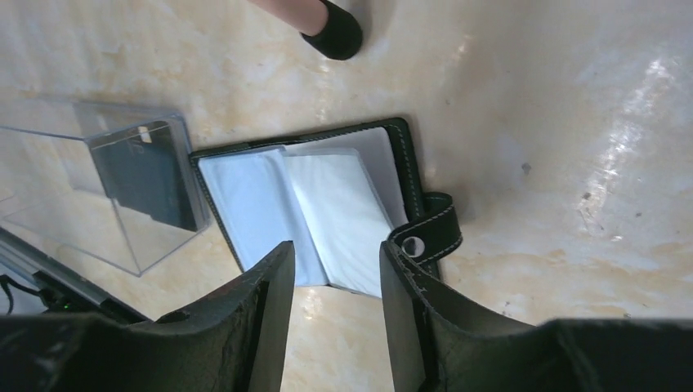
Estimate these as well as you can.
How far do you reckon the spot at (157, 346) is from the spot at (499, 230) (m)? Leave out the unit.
0.159
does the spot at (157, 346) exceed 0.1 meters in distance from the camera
No.
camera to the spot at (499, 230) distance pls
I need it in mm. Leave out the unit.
168
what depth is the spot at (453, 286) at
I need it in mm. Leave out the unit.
195
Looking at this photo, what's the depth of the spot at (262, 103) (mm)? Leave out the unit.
200
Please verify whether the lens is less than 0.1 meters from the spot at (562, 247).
No.
